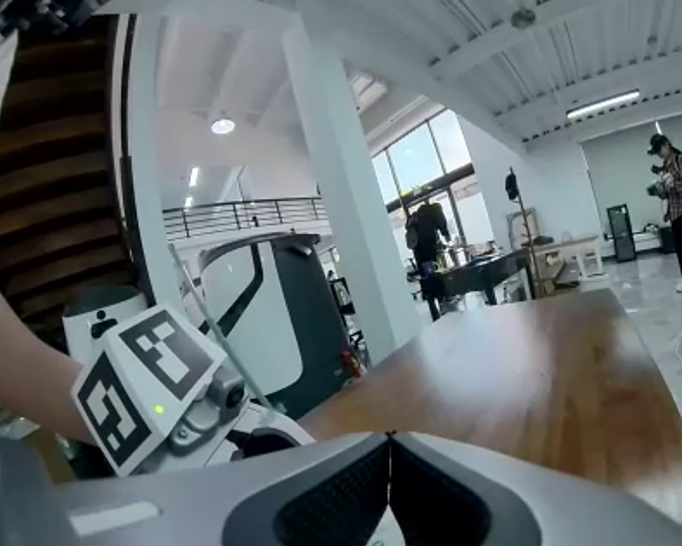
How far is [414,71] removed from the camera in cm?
216.3

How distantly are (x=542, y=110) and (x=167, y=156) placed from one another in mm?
7220

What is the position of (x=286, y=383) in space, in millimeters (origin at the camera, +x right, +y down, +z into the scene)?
(-298, 569, 1303)

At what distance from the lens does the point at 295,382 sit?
4.326ft

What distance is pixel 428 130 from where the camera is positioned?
6.399 meters

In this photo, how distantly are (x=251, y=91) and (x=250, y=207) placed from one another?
285.3 cm

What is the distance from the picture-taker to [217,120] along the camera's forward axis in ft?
17.644

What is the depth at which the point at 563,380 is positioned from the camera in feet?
0.927

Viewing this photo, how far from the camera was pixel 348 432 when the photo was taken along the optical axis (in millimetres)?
392

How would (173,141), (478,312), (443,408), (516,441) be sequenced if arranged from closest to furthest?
(516,441) < (443,408) < (478,312) < (173,141)

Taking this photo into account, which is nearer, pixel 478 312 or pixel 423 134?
pixel 478 312

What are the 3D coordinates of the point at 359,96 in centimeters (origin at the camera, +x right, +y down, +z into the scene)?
(29.8, -421.6, 576.7)

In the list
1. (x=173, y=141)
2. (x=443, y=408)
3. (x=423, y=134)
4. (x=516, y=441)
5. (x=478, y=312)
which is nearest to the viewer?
(x=516, y=441)

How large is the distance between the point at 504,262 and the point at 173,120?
682.2cm

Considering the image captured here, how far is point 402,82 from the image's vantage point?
7.197 feet

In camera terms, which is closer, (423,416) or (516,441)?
(516,441)

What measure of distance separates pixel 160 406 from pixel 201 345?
61 mm

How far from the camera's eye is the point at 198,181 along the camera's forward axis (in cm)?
633.1

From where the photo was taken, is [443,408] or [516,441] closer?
[516,441]

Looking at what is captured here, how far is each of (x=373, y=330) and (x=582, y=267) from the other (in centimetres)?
235.7

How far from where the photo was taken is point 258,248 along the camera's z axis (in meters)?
1.419

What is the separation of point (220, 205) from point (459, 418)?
24.676 ft

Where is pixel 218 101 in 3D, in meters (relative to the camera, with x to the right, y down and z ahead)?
(-2.622, -3.571, 4.982)
